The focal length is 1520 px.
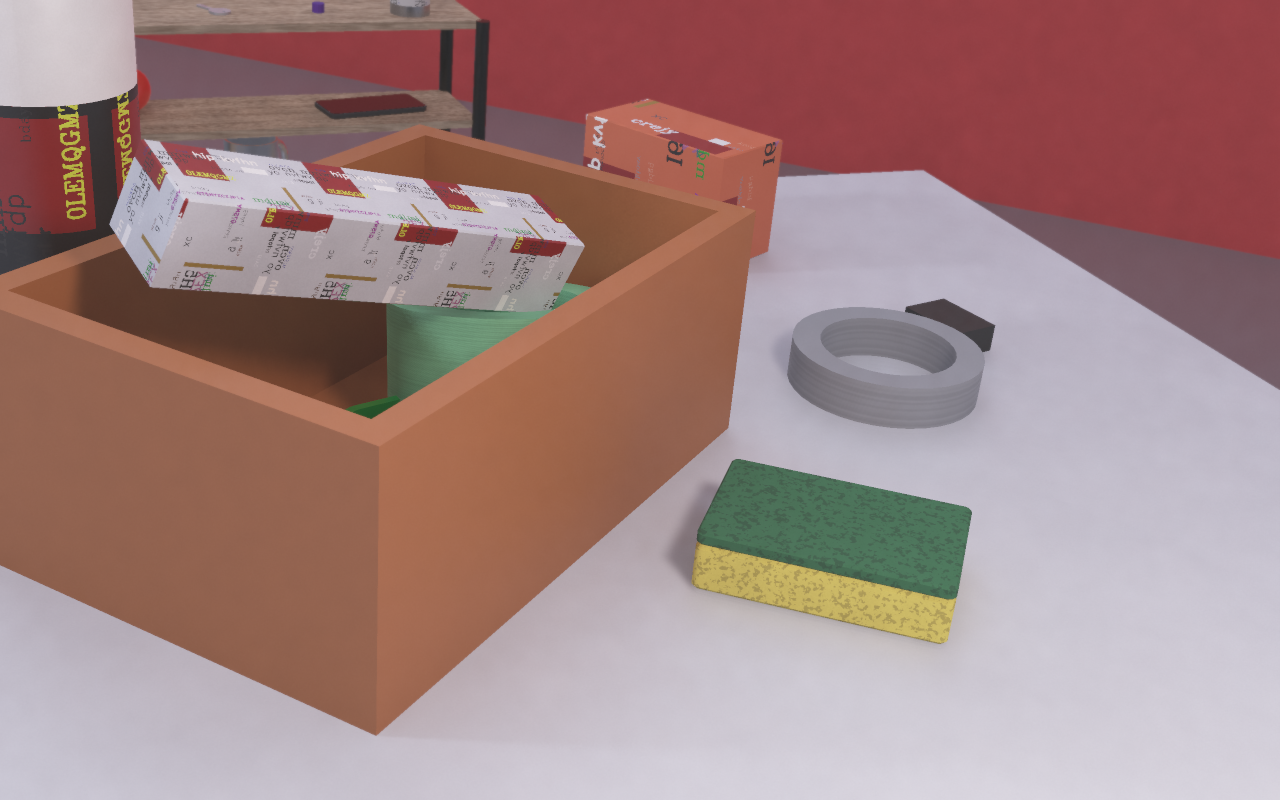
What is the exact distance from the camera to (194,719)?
1.809ft

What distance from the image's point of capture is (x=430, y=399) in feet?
1.743

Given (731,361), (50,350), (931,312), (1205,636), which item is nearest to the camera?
(50,350)

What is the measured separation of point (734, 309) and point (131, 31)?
31.3cm

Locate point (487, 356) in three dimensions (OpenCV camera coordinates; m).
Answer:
(-0.057, -0.016, 0.566)

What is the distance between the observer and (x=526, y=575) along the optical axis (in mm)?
626

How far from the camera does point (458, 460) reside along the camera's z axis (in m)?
0.548

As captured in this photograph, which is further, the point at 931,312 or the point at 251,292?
the point at 931,312

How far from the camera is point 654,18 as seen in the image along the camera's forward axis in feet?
13.281

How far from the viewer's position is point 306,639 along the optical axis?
1.808 ft

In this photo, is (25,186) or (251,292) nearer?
(251,292)

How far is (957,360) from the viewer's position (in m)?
0.837

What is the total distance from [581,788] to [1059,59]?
3.495 m

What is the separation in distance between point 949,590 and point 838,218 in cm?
52.7

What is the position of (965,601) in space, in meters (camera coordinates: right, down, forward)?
(0.143, 0.088, 0.665)

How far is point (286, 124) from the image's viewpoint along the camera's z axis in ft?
6.888

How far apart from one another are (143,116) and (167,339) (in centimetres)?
152.7
